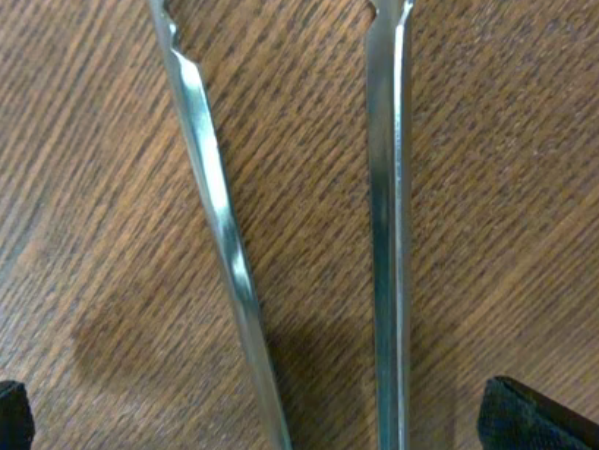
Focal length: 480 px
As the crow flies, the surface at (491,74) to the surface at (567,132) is 2.0 centimetres.
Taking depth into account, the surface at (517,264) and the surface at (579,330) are 2.5 centimetres apart.
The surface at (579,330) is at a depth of 11.5 centimetres.
